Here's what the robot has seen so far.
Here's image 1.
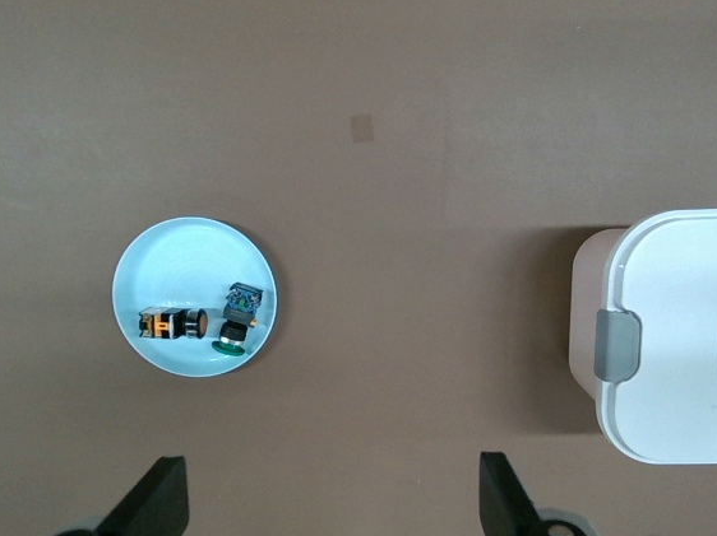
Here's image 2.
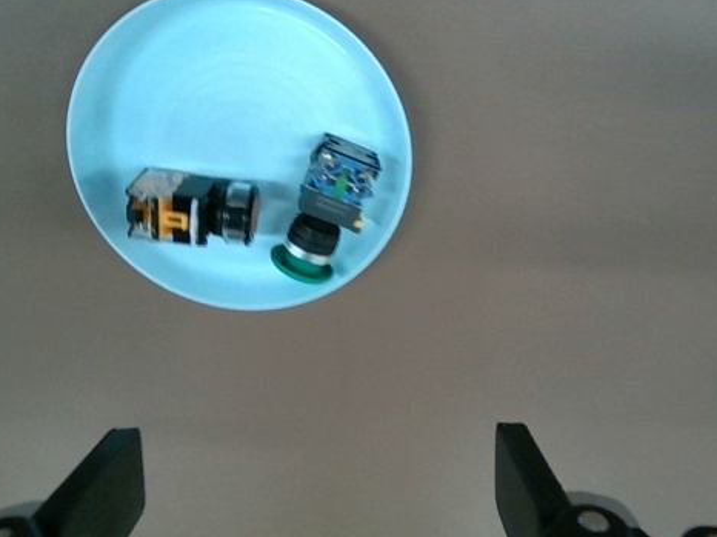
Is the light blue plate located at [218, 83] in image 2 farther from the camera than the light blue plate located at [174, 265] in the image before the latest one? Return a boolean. false
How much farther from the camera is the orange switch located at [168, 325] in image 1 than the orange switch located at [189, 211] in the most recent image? 22.6 cm
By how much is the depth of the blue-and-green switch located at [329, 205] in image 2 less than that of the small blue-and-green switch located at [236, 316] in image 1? 22.9 cm
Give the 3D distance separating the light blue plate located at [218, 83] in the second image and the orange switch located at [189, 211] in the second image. approx. 7.1 cm
